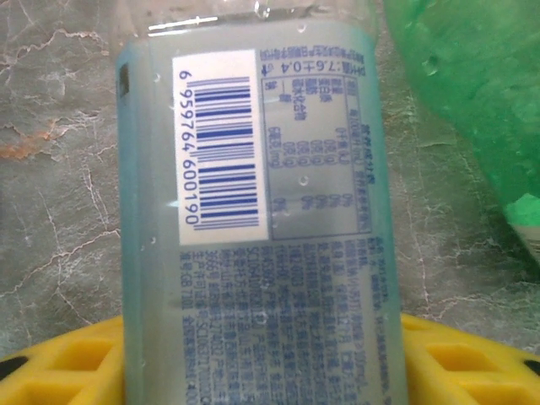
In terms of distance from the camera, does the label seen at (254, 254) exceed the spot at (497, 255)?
No.

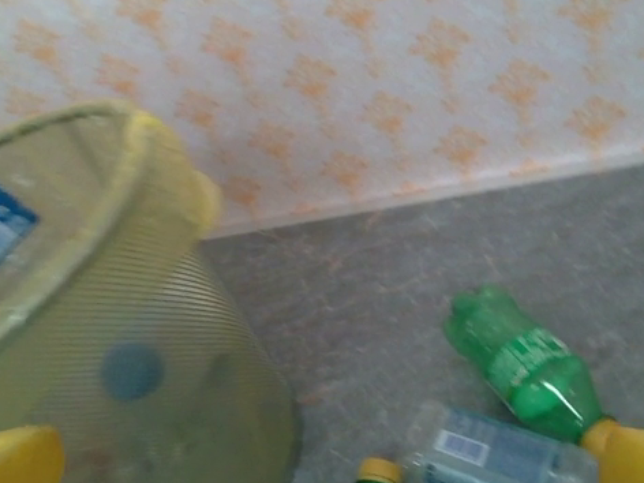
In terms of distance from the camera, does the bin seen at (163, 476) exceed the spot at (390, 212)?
No.

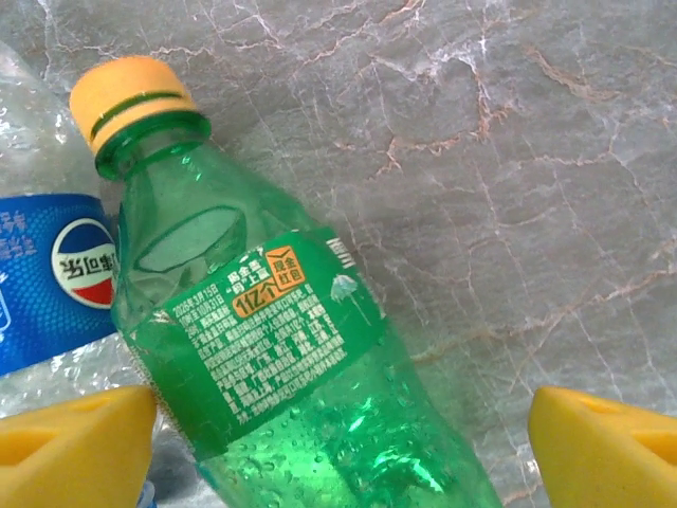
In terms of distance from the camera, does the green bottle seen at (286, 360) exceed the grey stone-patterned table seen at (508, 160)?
No.

